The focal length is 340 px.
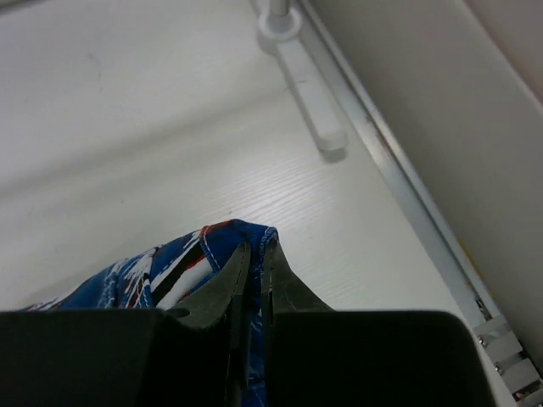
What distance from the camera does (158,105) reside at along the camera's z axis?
1.357 ft

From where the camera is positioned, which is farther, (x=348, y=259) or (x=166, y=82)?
(x=166, y=82)

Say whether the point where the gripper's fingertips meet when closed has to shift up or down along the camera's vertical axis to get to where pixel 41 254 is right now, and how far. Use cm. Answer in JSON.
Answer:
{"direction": "down", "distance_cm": 3.4}

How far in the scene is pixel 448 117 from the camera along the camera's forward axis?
13.24 inches

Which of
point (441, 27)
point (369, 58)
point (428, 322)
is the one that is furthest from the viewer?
point (369, 58)

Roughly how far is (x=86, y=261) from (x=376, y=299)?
0.31m

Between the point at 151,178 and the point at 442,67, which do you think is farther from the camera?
the point at 151,178

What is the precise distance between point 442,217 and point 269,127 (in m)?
0.23

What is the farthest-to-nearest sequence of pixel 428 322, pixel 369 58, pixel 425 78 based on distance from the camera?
pixel 369 58 > pixel 425 78 > pixel 428 322

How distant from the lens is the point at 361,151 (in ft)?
1.31

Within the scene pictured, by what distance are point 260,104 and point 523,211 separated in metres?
0.30

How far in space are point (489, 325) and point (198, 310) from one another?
0.39 m

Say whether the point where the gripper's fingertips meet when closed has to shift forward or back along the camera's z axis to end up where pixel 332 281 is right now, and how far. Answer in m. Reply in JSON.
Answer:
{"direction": "forward", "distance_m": 0.207}

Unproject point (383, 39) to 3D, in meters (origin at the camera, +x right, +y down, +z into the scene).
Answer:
(0.124, -0.188, 0.375)

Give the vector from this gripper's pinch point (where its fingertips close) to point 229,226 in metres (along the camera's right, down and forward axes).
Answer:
(-0.015, -0.010, 0.005)

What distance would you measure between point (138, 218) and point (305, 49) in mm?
296

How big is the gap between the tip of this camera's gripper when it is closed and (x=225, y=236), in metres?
0.02

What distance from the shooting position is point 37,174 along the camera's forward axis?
1.263ft

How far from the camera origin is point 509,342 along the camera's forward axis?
35.5cm

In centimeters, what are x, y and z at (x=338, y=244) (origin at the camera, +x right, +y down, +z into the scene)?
(7.2, 4.2, 36.7)

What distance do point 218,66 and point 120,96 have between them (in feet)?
0.42

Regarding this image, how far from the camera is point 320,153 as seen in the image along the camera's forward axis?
15.68 inches

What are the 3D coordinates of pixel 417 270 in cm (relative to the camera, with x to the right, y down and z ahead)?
(15.5, 7.0, 36.1)

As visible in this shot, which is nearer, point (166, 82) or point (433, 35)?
point (433, 35)

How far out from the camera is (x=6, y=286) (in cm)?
34.9

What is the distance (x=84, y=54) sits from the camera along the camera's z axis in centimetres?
43.4

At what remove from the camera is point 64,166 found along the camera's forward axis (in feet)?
1.27
